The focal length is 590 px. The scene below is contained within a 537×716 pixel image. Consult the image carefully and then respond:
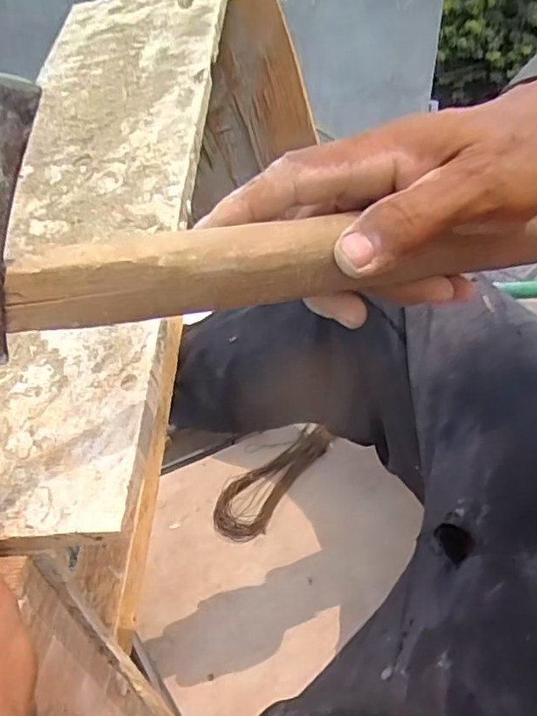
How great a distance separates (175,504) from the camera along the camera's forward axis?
2.276 feet

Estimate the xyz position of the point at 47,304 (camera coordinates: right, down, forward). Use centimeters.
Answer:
(-8.6, -1.9, 22.6)

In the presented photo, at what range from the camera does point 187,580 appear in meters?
0.601

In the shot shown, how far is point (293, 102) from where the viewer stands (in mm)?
755

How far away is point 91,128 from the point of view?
1.672 feet

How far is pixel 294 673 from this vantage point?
1.699 ft

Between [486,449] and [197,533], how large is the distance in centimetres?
35.1

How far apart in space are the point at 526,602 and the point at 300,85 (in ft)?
2.003

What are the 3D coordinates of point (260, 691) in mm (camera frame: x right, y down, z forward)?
(-8, 308, 501)

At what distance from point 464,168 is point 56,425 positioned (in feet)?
0.753

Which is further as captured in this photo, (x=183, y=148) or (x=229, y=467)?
(x=229, y=467)

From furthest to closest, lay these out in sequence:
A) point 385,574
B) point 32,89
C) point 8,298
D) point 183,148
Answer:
point 385,574 > point 183,148 > point 8,298 > point 32,89

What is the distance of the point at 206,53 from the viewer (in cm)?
56.7

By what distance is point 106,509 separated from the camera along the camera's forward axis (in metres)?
0.266

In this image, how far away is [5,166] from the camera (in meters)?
0.201

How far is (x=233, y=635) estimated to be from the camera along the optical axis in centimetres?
54.5

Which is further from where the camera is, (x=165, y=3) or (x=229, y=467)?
(x=229, y=467)

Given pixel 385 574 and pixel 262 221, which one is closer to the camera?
pixel 262 221

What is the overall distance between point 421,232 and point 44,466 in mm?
210

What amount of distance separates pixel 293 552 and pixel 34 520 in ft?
1.397

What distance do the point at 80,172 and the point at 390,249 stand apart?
30.4cm

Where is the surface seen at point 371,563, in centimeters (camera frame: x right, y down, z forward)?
(11.1, 22.9, 62.5)

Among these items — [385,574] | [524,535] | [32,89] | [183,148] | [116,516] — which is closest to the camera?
[32,89]
